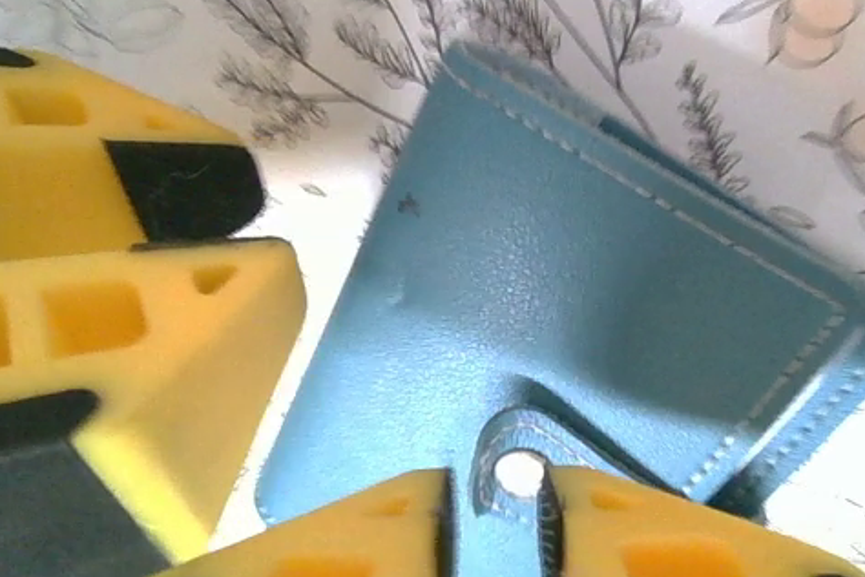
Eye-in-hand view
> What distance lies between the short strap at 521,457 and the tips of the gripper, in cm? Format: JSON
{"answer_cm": 1.9}
